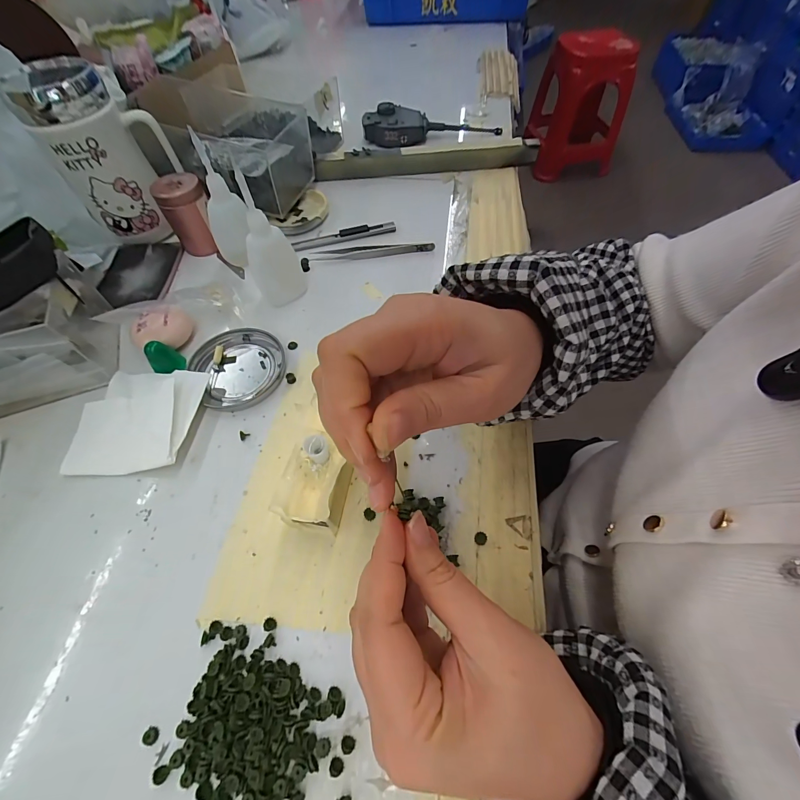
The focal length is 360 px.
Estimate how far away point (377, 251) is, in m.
0.366
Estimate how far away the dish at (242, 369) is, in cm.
30.2
